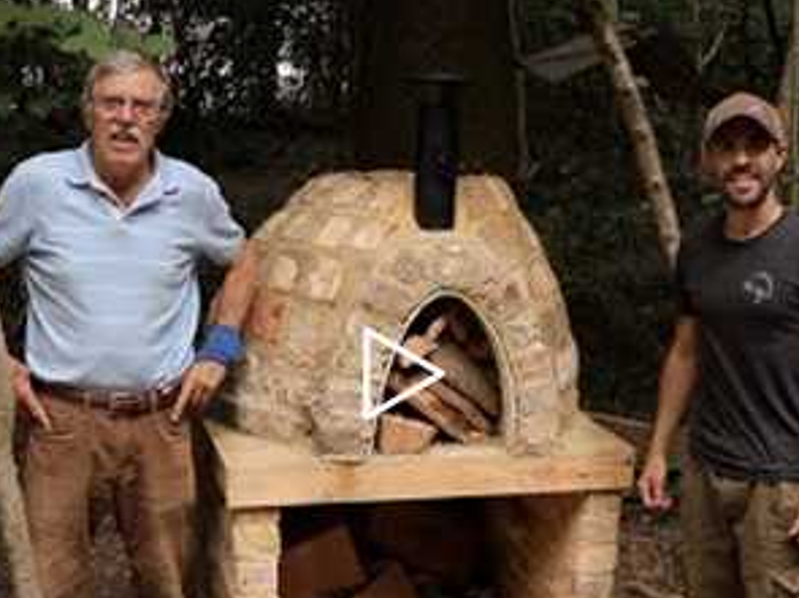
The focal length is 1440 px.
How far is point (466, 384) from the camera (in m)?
4.352
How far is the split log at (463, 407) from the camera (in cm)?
434.0
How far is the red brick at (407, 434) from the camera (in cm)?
416.0
